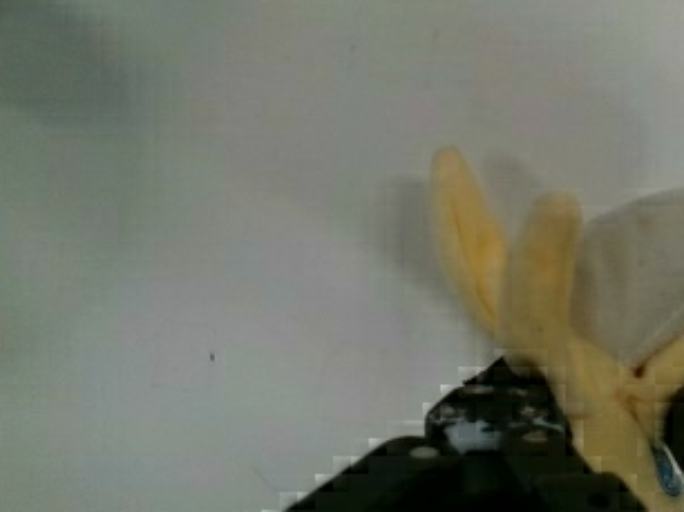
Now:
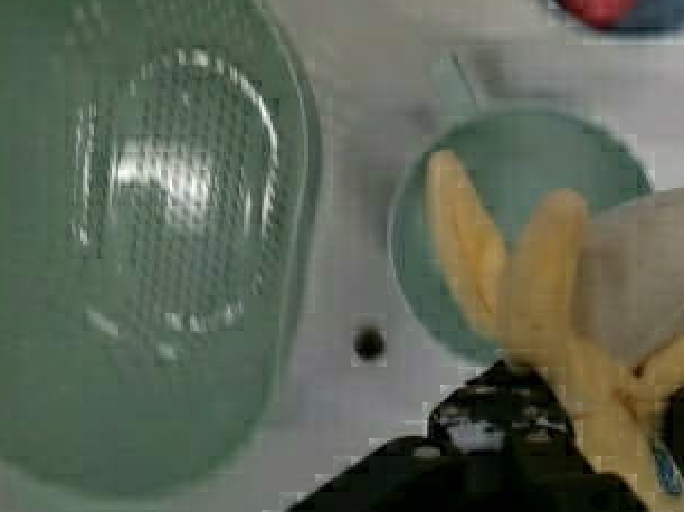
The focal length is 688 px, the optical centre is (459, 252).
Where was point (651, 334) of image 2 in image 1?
moved
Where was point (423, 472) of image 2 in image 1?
on the gripper
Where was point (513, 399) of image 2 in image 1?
on the gripper
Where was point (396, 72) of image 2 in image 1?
out of view
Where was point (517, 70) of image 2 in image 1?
out of view
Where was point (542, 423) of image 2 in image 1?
on the gripper
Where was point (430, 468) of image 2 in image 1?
on the gripper
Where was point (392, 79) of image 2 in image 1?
out of view
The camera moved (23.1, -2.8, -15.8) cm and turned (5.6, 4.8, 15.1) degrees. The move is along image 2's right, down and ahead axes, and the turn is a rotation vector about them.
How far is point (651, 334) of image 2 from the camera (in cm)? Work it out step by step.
In image 1: it moved, so can't triangulate
Depth by eye ≈ 15.8 cm
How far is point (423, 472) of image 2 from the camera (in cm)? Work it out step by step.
In image 1: it moves with the camera, so can't triangulate
Depth by eye ≈ 10.0 cm
